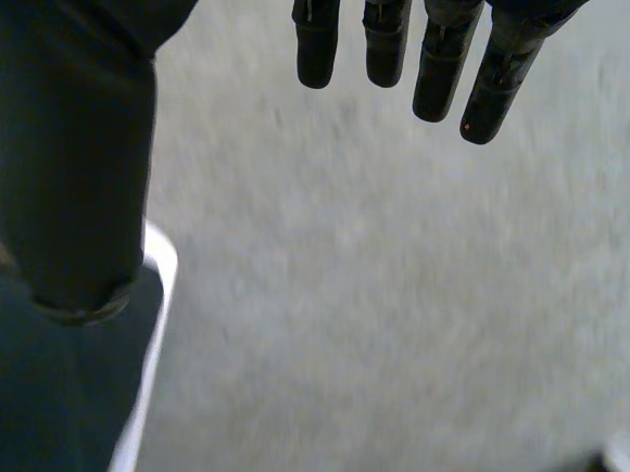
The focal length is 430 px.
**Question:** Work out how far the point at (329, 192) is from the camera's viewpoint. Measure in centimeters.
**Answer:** 57

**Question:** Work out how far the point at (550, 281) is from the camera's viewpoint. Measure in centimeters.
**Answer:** 71

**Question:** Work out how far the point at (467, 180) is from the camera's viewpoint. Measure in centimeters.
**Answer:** 60

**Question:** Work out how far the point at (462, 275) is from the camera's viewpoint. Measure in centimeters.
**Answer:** 67

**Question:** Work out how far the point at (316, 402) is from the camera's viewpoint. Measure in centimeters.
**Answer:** 74

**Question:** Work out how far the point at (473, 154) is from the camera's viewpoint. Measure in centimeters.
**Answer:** 59

